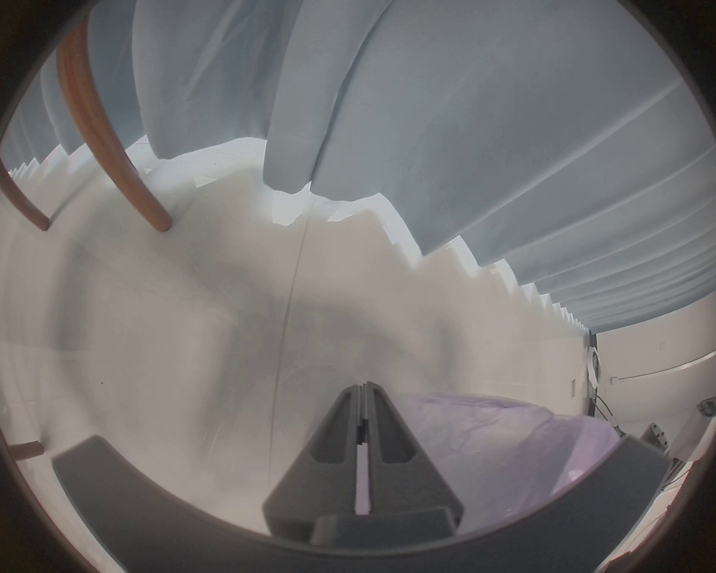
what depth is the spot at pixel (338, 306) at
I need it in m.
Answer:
0.272 meters
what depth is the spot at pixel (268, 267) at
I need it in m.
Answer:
0.246 meters
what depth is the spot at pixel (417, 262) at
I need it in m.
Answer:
0.358 meters
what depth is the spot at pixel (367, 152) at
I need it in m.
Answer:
0.203 meters
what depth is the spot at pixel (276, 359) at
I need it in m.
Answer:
0.220 meters
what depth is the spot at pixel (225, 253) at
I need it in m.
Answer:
0.225 meters
